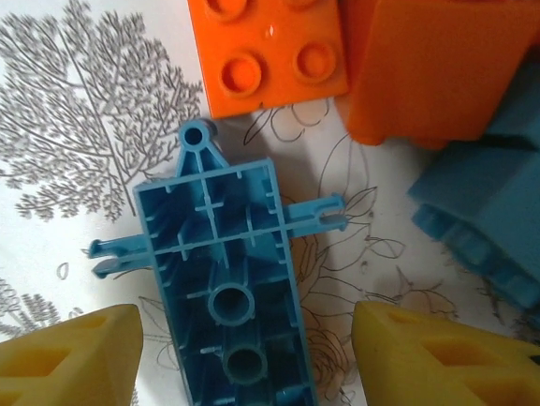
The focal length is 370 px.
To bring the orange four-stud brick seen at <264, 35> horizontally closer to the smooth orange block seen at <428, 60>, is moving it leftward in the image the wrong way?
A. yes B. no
A. yes
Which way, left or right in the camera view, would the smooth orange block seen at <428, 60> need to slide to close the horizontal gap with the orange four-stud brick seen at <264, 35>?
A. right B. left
B. left
